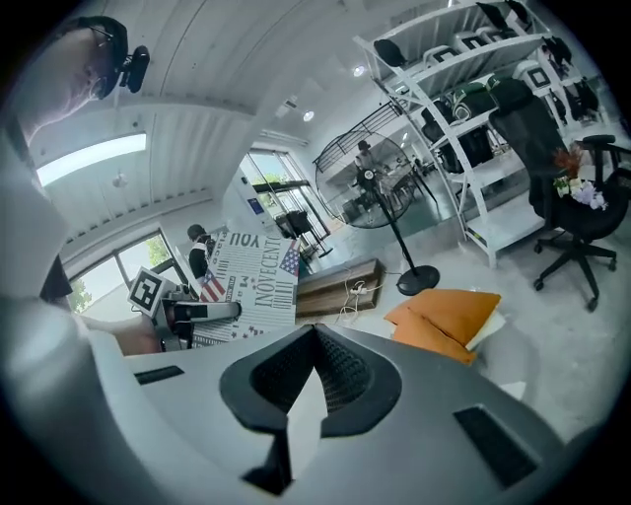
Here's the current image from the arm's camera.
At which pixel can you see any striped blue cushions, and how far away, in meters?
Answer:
The camera can't see the striped blue cushions from here.
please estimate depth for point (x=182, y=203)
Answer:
2.29 metres
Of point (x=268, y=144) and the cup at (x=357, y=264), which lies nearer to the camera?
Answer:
I can't tell, because I don't see any cup.
